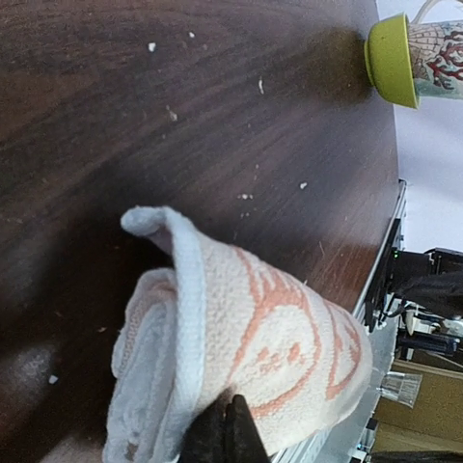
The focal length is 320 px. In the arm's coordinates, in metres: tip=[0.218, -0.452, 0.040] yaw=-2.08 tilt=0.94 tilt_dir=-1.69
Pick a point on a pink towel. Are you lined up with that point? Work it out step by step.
Pink towel: at (219, 322)
Spot straight below the gripper: (155, 376)
Gap right in the picture: about -0.012 m, ignoring height (the point only appears right of the landing spot because of the viewpoint)
Gap up in the picture: about 0.036 m
Picture right, in the arm's axes = (cos(yaw), sin(yaw)) = (cos(-2.08), sin(-2.08)) = (-0.487, -0.873)
Picture up, in the arm's axes = (-sin(yaw), cos(yaw)) = (0.873, -0.487)
Move = gap right * picture right + gap up * picture up = -0.012 * (-0.487, -0.873) + 0.036 * (0.873, -0.487) = (0.037, -0.007) m
Target = tip + move = (0.218, -0.452) + (0.037, -0.007) = (0.255, -0.459) m
Distance to move = sqrt(0.037^2 + (-0.007)^2) = 0.038 m
Lined up (within 0.02 m)? 0.038 >= 0.02, so no
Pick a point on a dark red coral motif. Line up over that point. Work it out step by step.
Dark red coral motif: at (447, 65)
Spot straight below the gripper: (155, 376)
Gap right in the picture: about 0.259 m
Gap up in the picture: about 0.207 m
Picture right, in the arm's axes = (cos(yaw), sin(yaw)) = (cos(-2.08), sin(-2.08)) = (-0.487, -0.873)
Picture up, in the arm's axes = (-sin(yaw), cos(yaw)) = (0.873, -0.487)
Move = gap right * picture right + gap up * picture up = 0.259 * (-0.487, -0.873) + 0.207 * (0.873, -0.487) = (0.055, -0.327) m
Target = tip + move = (0.218, -0.452) + (0.055, -0.327) = (0.273, -0.779) m
Distance to move = sqrt(0.055^2 + (-0.327)^2) = 0.332 m
Lined up to begin with (within 0.02 m)? 0.332 >= 0.02, so no
